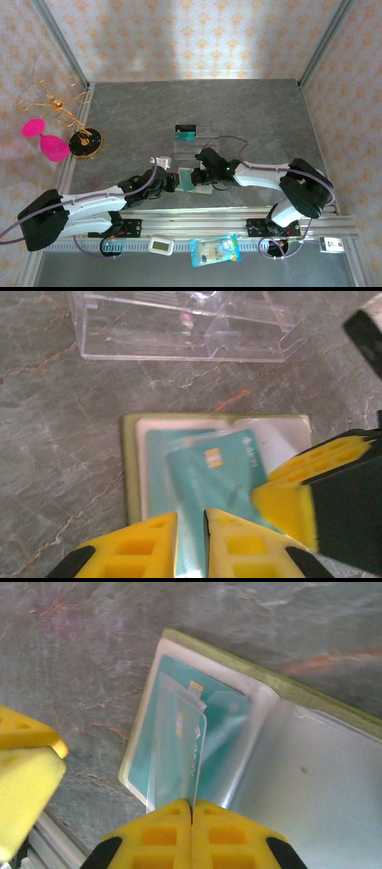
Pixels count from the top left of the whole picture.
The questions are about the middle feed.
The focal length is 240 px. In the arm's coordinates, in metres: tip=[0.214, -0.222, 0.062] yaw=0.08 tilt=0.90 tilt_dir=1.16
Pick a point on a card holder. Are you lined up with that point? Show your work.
Card holder: at (126, 470)
Spot straight below the gripper: (145, 519)
Error right in the image ≈ -0.014 m
Error up in the image ≈ 0.027 m
Image right, in the arm's axes = (cos(yaw), sin(yaw)) = (cos(0.08), sin(0.08)) = (0.997, 0.080)
Image up, in the arm's axes = (-sin(yaw), cos(yaw)) = (-0.080, 0.997)
Move = error right × image right + error up × image up = -0.014 × (0.997, 0.080) + 0.027 × (-0.080, 0.997) = (-0.016, 0.026) m
New position = tip + move = (0.214, -0.222) + (-0.016, 0.026) = (0.198, -0.196) m
Distance to move = √((-0.016)² + 0.026²) = 0.031 m
Lined up (within 0.02 m)? 0.031 ≥ 0.02, so no
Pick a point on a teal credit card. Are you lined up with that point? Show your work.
Teal credit card: at (218, 470)
Spot straight below the gripper: (145, 519)
Error right in the image ≈ 0.039 m
Error up in the image ≈ 0.029 m
Image right, in the arm's axes = (cos(yaw), sin(yaw)) = (cos(0.08), sin(0.08)) = (0.997, 0.080)
Image up, in the arm's axes = (-sin(yaw), cos(yaw)) = (-0.080, 0.997)
Move = error right × image right + error up × image up = 0.039 × (0.997, 0.080) + 0.029 × (-0.080, 0.997) = (0.037, 0.032) m
New position = tip + move = (0.214, -0.222) + (0.037, 0.032) = (0.251, -0.190) m
Distance to move = √(0.037² + 0.032²) = 0.049 m
Lined up (within 0.02 m)? 0.049 ≥ 0.02, so no
